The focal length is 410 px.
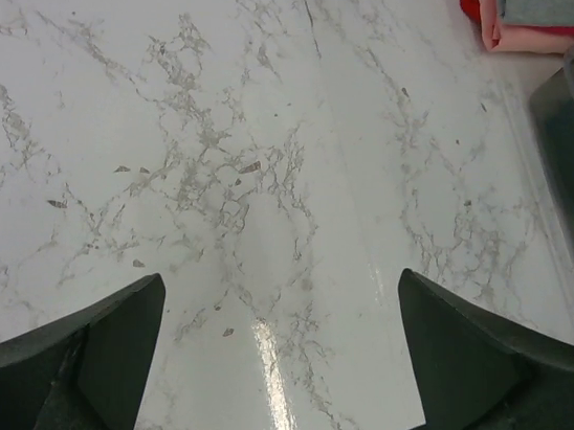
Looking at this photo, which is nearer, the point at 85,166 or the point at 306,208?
the point at 85,166

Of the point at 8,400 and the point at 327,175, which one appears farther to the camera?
the point at 327,175

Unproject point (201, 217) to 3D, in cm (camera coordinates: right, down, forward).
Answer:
(-8.3, 0.2, 40.1)

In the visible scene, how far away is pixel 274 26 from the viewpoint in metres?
0.490

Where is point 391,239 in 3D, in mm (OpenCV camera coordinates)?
(118, 28, 467)

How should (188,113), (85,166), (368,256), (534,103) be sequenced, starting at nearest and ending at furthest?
1. (85,166)
2. (188,113)
3. (368,256)
4. (534,103)

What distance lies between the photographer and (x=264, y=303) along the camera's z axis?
1.311ft

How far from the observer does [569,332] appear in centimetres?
52.1

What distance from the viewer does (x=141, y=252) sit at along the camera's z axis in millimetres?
374

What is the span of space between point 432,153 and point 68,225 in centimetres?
41.8

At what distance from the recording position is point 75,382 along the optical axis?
0.085m

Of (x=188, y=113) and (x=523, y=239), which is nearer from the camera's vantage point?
(x=188, y=113)

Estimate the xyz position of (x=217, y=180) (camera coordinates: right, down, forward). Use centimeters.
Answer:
(-7.0, -3.5, 41.6)

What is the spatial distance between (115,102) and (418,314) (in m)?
0.374

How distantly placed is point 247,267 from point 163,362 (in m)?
0.116

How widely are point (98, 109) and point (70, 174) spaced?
0.232 ft

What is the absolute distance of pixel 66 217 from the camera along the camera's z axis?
36.1 centimetres

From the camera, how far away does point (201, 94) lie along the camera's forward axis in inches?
17.14

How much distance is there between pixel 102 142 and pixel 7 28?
0.138 m

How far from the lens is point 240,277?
1.308ft

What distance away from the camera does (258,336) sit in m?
0.390

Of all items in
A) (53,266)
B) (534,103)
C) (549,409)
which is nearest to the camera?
(549,409)

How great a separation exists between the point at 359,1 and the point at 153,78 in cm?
29.8
